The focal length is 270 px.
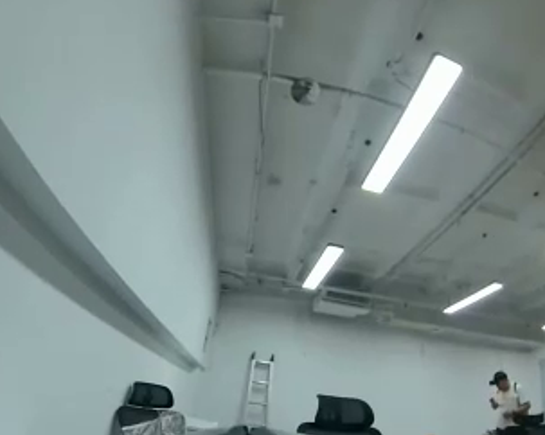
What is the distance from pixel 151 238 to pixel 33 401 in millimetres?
1015

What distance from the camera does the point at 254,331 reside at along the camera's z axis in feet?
15.34

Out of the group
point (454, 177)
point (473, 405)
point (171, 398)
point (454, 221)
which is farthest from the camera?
point (473, 405)

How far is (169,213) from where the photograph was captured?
1.74 metres

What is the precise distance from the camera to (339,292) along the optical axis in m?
4.68

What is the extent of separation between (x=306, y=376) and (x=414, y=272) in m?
2.67

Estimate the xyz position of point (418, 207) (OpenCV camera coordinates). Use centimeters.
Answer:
(179.7, -18.4, 324.1)

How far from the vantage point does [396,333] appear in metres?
4.93

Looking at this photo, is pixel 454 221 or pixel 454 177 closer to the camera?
pixel 454 177

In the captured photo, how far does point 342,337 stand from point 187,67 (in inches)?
192.66

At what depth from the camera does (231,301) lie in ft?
16.38

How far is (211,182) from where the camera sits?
115.91 inches

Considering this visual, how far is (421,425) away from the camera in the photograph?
12.370ft

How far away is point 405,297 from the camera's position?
4809 mm

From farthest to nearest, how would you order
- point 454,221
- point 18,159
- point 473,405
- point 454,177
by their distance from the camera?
point 473,405, point 454,221, point 454,177, point 18,159

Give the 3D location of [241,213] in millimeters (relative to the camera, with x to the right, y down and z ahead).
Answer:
(-367, -60, 3310)

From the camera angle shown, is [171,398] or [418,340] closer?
[171,398]

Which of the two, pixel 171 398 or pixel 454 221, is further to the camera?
pixel 454 221

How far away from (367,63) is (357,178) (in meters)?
1.28

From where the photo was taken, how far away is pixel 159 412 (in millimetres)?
1449

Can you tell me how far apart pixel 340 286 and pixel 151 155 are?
410.7cm

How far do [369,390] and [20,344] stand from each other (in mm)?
5242

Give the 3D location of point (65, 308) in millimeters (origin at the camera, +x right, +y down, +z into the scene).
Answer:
(-873, 336, 908)
